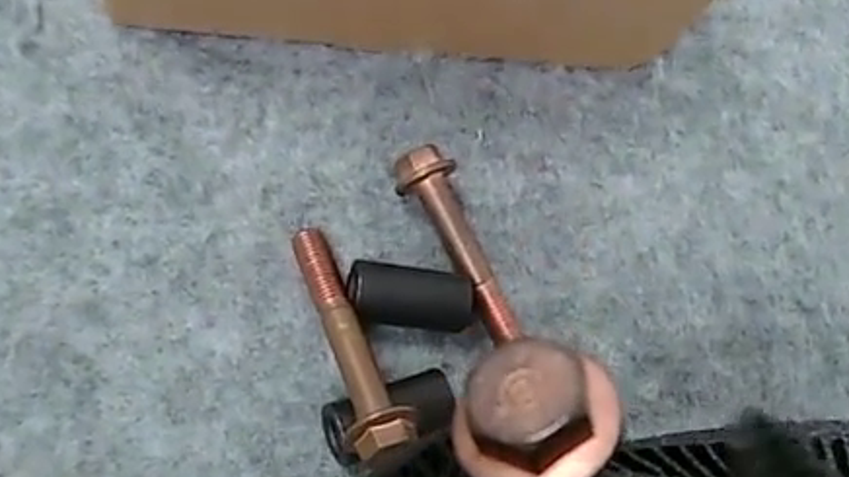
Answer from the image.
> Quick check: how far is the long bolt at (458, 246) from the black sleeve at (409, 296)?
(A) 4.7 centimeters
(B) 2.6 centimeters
B
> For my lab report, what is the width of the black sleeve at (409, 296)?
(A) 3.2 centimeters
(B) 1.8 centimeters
B
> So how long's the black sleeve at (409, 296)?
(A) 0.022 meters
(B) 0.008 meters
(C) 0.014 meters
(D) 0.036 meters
D
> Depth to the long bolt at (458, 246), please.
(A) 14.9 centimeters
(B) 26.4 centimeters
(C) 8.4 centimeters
B
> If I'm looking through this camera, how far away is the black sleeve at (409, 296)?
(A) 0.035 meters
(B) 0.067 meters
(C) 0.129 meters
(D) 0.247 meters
D
